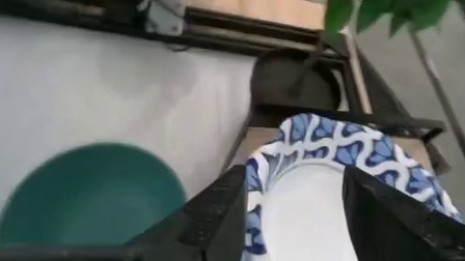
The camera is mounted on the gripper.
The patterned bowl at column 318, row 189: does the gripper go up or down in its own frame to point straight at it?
down
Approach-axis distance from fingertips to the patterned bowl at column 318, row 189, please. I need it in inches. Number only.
5.4
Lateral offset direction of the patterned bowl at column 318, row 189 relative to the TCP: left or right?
right
